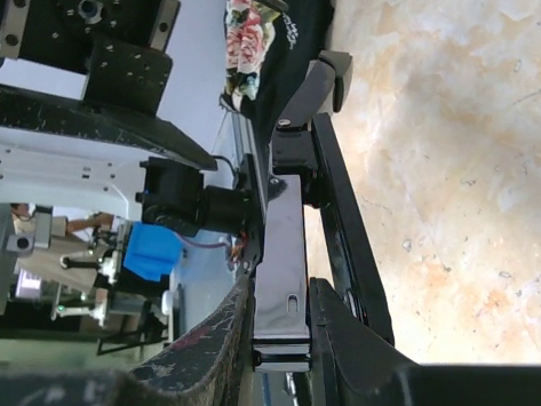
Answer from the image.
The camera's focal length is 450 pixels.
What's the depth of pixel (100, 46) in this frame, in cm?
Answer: 26.5 cm
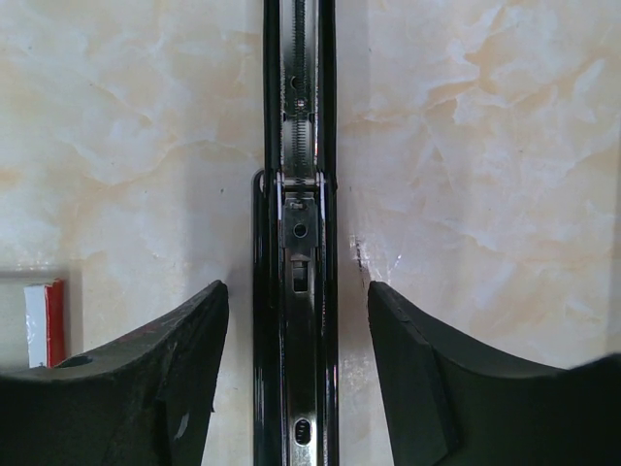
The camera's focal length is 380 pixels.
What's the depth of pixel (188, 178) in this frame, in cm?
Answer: 14.6 cm
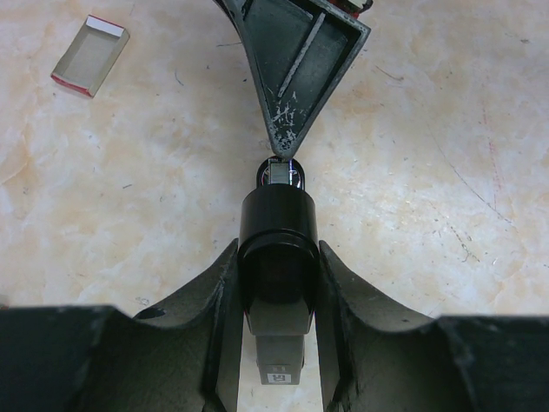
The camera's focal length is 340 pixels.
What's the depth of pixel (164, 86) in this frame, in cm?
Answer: 29.2 cm
